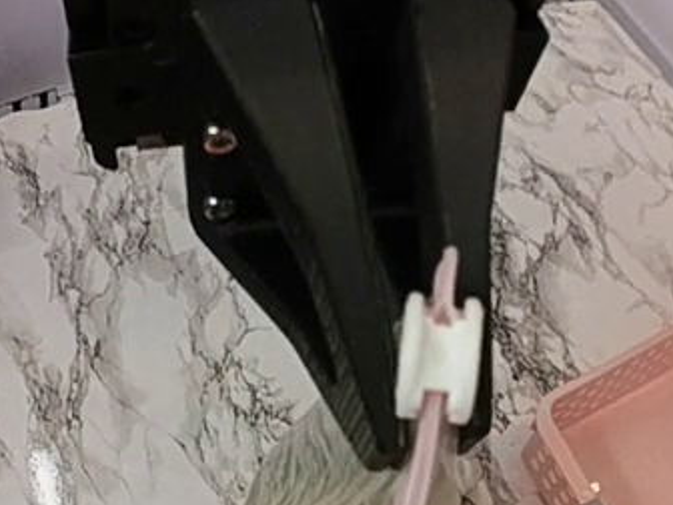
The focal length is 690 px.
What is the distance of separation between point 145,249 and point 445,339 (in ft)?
1.53

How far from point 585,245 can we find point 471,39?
458mm

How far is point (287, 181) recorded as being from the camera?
102 millimetres

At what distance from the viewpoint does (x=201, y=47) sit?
108mm

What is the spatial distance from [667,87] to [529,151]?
20.6cm

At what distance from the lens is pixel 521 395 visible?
0.46 m

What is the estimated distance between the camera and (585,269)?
52.3 cm

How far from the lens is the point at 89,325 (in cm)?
48.9

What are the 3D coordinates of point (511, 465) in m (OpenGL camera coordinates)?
(0.116, -0.140, -0.431)

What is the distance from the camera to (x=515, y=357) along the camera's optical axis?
18.81 inches

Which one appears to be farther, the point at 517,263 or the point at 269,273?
the point at 517,263

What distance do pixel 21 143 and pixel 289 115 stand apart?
1.897 ft

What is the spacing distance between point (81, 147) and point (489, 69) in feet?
1.80

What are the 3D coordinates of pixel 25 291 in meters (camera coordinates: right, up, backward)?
(-0.245, -0.027, -0.506)

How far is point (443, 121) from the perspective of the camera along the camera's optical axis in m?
0.11

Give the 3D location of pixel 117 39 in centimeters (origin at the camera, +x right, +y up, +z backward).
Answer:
(-4.0, 3.9, -11.7)

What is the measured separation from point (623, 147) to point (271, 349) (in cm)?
37.6

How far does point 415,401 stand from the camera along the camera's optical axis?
90 mm

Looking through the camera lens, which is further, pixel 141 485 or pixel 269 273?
pixel 141 485

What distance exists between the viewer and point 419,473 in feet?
0.29

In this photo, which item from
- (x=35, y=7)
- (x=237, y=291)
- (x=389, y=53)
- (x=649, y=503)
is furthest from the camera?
(x=35, y=7)

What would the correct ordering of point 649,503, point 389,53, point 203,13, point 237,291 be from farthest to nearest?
point 237,291
point 649,503
point 389,53
point 203,13
